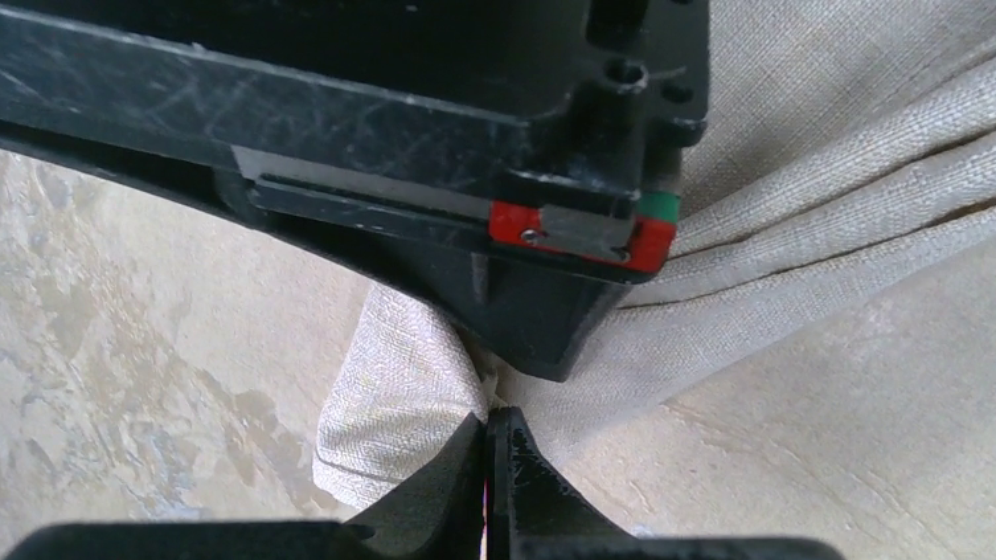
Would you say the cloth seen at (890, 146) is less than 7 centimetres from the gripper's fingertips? No
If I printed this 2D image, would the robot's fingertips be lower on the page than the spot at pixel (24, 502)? No
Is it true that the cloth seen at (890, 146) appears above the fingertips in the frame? Yes
